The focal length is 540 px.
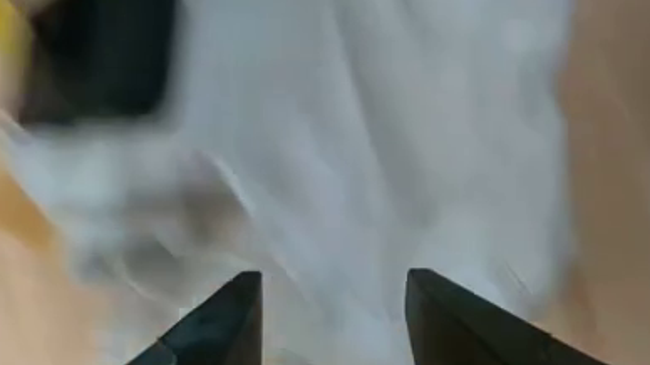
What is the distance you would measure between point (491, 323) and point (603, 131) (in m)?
0.165

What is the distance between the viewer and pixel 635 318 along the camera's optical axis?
213 millimetres

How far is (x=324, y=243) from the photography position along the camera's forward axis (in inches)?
8.73

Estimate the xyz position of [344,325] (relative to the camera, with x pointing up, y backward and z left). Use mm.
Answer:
(-58, -219, -7)

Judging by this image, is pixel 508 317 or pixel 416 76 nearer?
pixel 508 317

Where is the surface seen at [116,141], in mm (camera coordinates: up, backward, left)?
(18, -229, 90)

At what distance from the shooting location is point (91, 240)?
228 mm

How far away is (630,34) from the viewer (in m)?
0.219

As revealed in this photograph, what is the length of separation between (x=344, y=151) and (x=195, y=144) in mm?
63

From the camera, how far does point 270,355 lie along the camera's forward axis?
0.221m

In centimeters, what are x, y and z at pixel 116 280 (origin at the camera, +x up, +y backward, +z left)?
(-4.2, -22.6, 9.0)

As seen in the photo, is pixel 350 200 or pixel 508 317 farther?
pixel 350 200

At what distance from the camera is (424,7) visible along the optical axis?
0.224 metres

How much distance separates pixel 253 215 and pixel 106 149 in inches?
2.79

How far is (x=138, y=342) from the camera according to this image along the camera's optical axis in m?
0.224

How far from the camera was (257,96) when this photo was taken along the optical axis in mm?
226

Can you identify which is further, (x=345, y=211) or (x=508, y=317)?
(x=345, y=211)

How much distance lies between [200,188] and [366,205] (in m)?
0.070

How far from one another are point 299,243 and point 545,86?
115mm

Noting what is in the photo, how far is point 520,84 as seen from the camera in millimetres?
220
